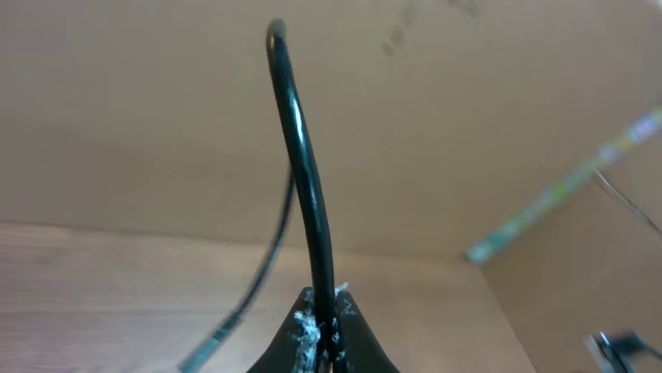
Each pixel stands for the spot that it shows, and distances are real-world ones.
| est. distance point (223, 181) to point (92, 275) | 27.9 centimeters. |
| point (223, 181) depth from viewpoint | 64.7 centimeters. |
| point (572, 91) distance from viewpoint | 67.6 centimeters. |
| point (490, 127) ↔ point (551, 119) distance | 14.9 centimeters. |
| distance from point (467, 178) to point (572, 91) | 27.4 centimeters. |
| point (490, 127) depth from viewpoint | 70.2 centimeters. |
